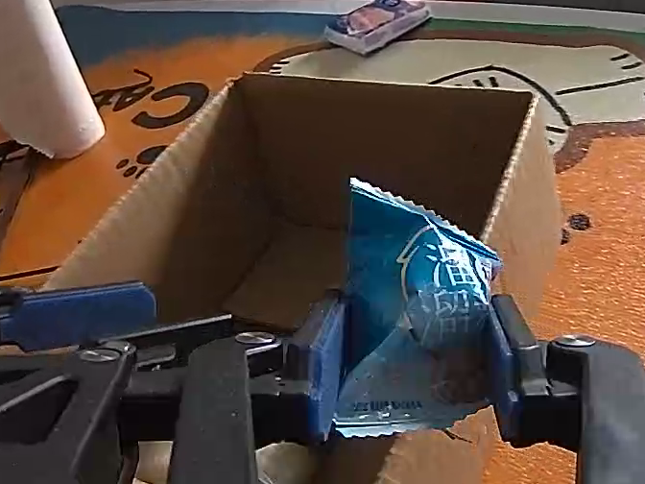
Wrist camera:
Seen from the camera, does the blue snack packet appear farther or closer than the brown cardboard box @ (237, 215)?

closer

In this image, would the blue snack packet be right or left of the brown cardboard box @ (237, 215)?

right

Based on the photo, is the blue snack packet narrow enough to grip with fingers that open to 5 centimeters? Answer yes or no.

yes

